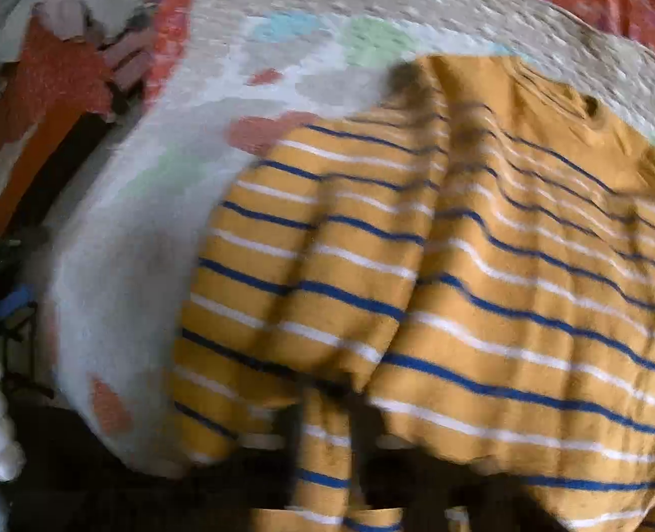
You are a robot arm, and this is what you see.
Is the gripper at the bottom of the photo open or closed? Slightly open
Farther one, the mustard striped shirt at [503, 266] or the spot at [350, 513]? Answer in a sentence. Between the mustard striped shirt at [503, 266] and the spot at [350, 513], the more distant from the lens is the mustard striped shirt at [503, 266].
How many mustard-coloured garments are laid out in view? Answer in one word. One
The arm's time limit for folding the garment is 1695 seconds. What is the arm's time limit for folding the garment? The time limit is 1695 seconds.
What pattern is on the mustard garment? It has alternating navy blue and white horizontal stripes.
